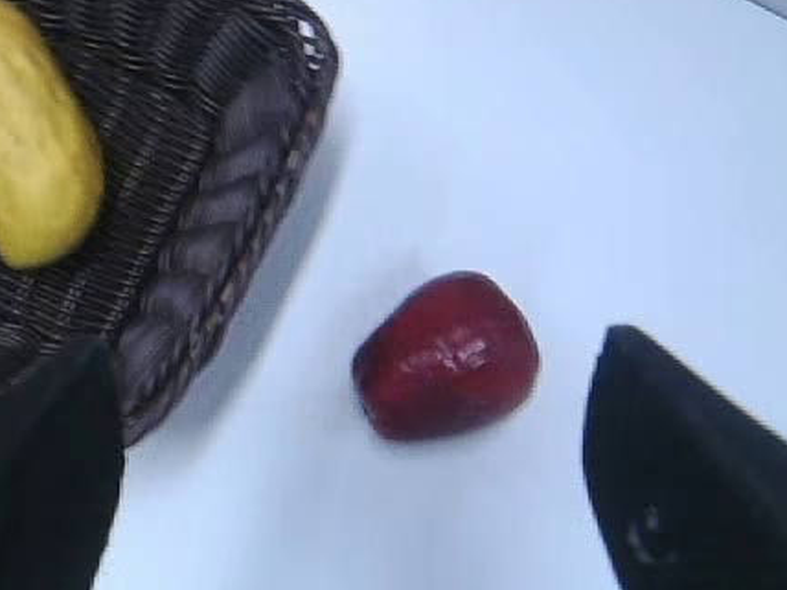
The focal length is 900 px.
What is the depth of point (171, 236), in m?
0.417
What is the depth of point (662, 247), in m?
0.484
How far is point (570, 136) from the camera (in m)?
0.481
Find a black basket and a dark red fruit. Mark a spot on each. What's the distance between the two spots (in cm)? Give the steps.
Black basket: at (199, 65), depth ≈ 40.7 cm
Dark red fruit: at (447, 364), depth ≈ 38.0 cm
Offset across the image ≈ 17.1 cm
Depth offset = 40.7 - 38.0 = 2.7 cm
Distance = sqrt(offset across the image^2 + depth offset^2) = sqrt(17.1^2 + 2.7^2) = 17.3 cm
